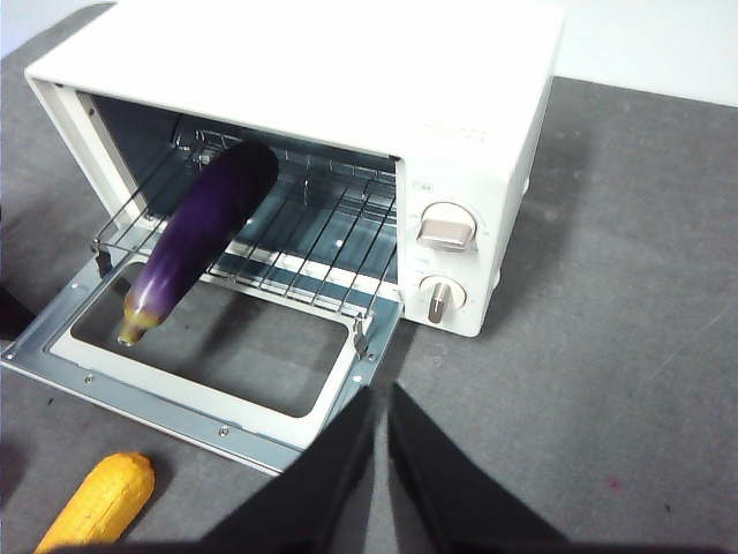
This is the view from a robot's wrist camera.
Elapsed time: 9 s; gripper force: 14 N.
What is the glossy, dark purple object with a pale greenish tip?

The object is an eggplant.

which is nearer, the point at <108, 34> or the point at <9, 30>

The point at <108, 34>.

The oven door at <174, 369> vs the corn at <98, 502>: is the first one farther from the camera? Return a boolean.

True

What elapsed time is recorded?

The recorded elapsed time is 9 seconds.

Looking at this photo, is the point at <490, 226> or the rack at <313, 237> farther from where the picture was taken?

The rack at <313, 237>.

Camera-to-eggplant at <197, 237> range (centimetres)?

42.2 centimeters.

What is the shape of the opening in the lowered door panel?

The opening is roughly rectangular with rounded corners.

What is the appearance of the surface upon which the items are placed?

A dark grey, flat surface.

